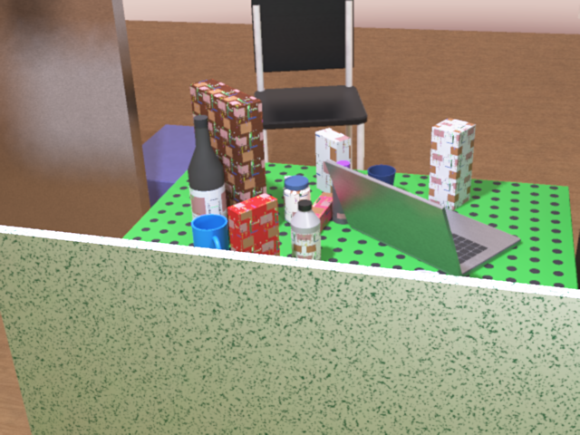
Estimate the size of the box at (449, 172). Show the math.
Physical size ~ 20.7 cm
Edges: (447, 207), (454, 120)
Apparent size = sqrt((454 - 447)**2 + (207 - 120)**2) = 87 px
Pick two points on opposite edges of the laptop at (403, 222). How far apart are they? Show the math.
Physical size ~ 35.9 cm
Edges: (337, 195), (493, 259)
Apparent size = sqrt((493 - 337)**2 + (259 - 195)**2) = 169 px
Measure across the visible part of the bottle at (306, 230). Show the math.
Physical size ~ 6.0 cm
Edges: (291, 230), (320, 230)
Apparent size = 320 - 291 = 29 px
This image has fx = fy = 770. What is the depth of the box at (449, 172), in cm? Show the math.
Distance = focal length * physical size / apparent size = 770 * 20.7 / 87 = 183.2 cm
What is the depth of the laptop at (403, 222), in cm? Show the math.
Distance = focal length * physical size / apparent size = 770 * 35.9 / 169 = 163.6 cm
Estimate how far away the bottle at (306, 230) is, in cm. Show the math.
Distance = focal length * physical size / apparent size = 770 * 6.0 / 29 = 159.3 cm
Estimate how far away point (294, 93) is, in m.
3.242
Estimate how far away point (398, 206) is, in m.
1.539
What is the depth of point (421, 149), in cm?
383.1
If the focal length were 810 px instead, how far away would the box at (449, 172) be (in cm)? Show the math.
Distance = focal length * physical size / apparent size = 810 * 20.7 / 87 = 192.7 cm
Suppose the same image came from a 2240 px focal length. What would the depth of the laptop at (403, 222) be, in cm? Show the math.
Distance = focal length * physical size / apparent size = 2240 * 35.9 / 169 = 475.8 cm
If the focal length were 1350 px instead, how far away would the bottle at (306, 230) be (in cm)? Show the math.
Distance = focal length * physical size / apparent size = 1350 * 6.0 / 29 = 279.3 cm
